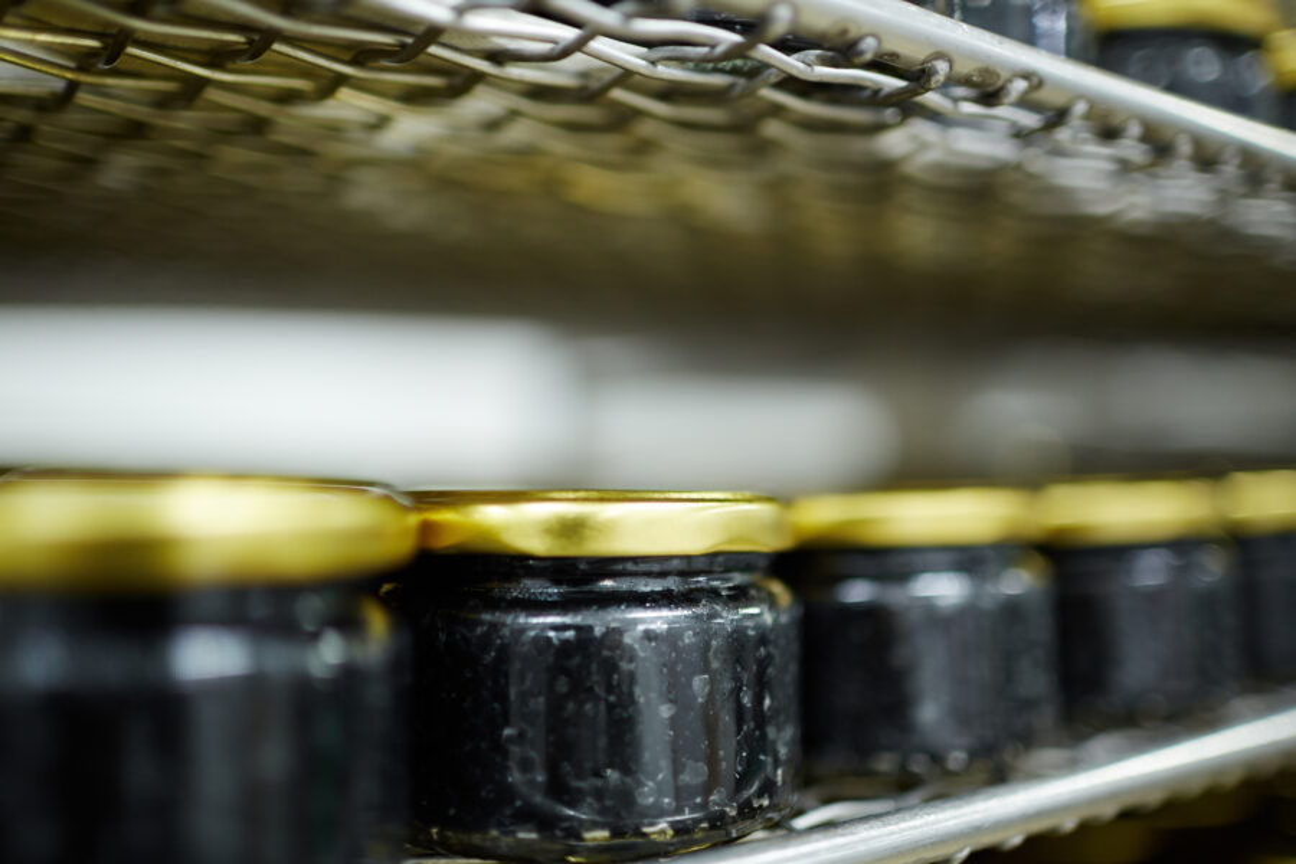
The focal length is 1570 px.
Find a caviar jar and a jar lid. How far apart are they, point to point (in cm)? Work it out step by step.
Caviar jar: at (922, 628), depth ~ 35.7 cm
Jar lid: at (601, 524), depth ~ 28.3 cm
Offset across the image ~ 7.6 cm
Depth offset = 35.7 - 28.3 = 7.4 cm
Total distance = sqrt(offset across the image**2 + depth offset**2) = sqrt(7.6**2 + 7.4**2) = 10.6 cm
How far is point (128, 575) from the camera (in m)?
0.226
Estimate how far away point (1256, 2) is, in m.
0.425
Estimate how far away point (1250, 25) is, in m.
0.421
